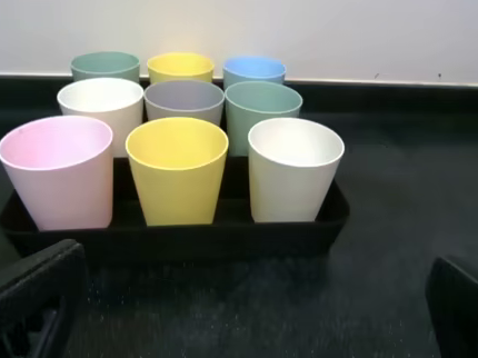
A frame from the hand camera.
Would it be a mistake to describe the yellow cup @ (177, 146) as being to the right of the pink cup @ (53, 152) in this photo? no
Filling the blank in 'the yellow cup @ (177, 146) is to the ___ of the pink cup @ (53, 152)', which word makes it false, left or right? left
